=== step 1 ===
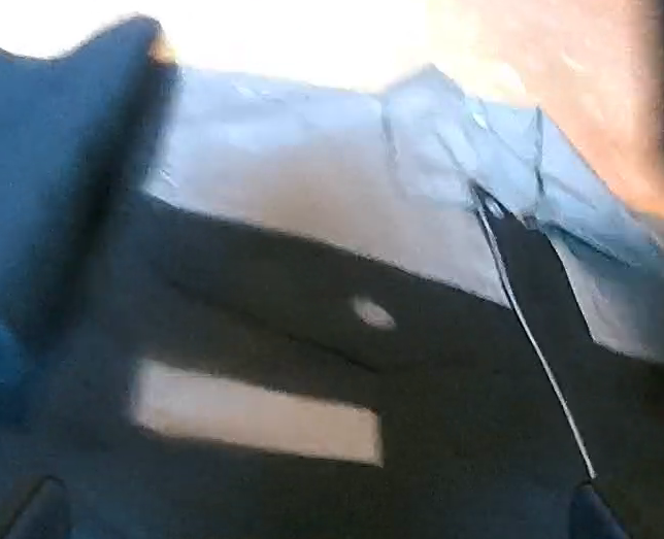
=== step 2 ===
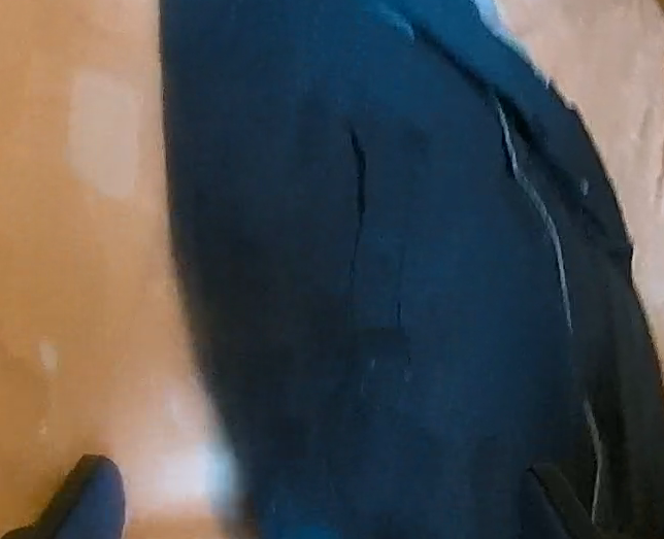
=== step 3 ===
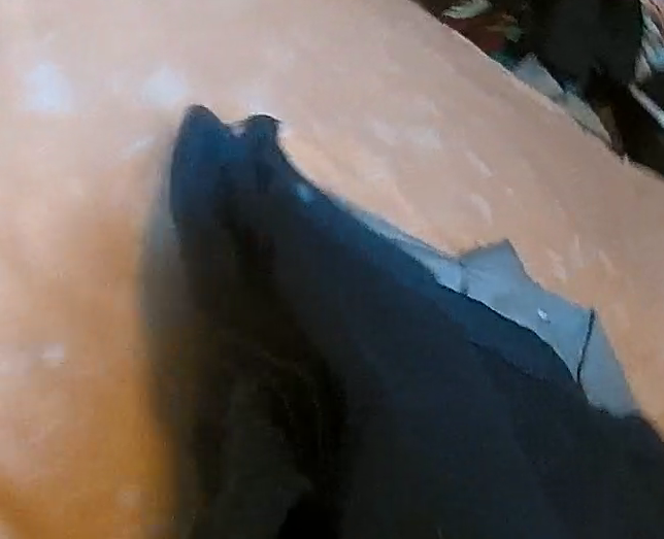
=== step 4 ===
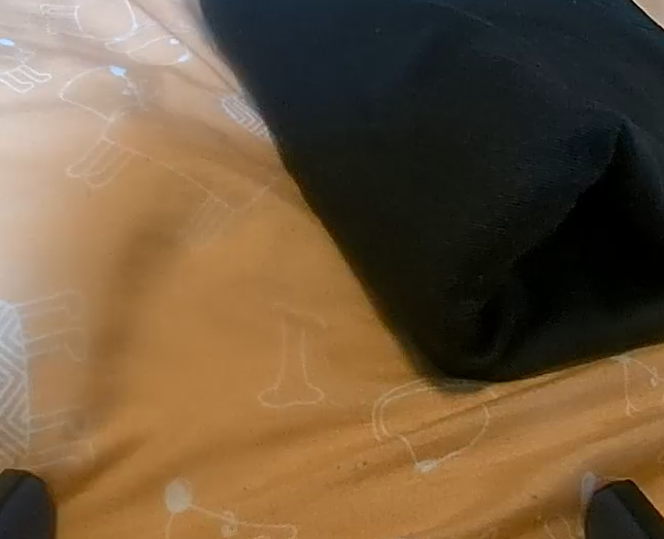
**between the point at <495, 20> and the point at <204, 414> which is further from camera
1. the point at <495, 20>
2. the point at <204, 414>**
1.

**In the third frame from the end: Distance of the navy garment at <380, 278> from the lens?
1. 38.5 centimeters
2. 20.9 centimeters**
2.

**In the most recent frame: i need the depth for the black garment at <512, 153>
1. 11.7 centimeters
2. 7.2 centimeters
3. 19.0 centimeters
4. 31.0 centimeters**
1.

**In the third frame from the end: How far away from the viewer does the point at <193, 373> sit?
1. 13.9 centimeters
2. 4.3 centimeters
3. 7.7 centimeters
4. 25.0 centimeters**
1.

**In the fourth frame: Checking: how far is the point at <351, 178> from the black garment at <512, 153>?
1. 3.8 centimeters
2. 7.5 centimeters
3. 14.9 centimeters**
1.

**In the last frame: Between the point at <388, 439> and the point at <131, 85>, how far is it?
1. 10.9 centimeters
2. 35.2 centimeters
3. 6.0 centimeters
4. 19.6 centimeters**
1.

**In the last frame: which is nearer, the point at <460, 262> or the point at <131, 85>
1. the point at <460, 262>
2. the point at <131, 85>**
1.

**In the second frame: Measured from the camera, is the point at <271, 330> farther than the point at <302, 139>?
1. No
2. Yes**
1.

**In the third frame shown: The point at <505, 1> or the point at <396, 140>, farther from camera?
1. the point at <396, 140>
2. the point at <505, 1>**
2.

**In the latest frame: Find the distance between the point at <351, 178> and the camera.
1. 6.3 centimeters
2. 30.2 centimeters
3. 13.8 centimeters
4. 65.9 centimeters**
3.

